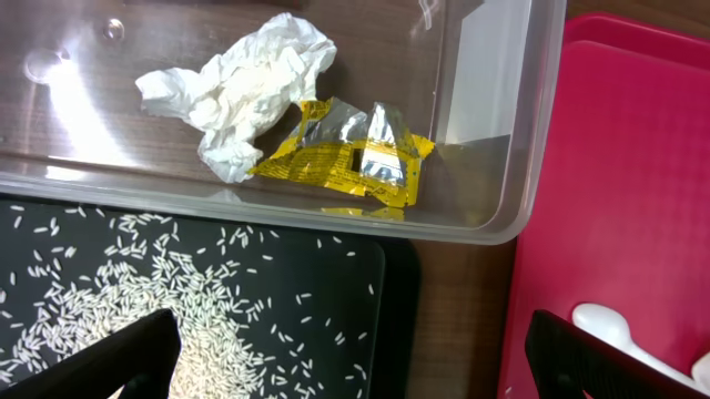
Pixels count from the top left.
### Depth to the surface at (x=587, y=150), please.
The camera depth at the surface at (x=587, y=150) is 27 cm.

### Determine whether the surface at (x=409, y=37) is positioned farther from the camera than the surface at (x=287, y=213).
Yes

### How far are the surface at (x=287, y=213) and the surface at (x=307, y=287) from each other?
Going straight from the surface at (x=287, y=213) to the surface at (x=307, y=287) covers 11 cm.

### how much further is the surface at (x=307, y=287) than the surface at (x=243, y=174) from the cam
Along the optical axis, the surface at (x=307, y=287) is offset behind the surface at (x=243, y=174) by 4 cm.

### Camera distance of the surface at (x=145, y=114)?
The distance from the camera to the surface at (x=145, y=114) is 21 cm.

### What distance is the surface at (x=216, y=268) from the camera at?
The depth of the surface at (x=216, y=268) is 22 cm.

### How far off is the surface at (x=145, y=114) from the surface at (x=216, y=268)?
The straight-line distance between the surface at (x=216, y=268) and the surface at (x=145, y=114) is 10 cm.

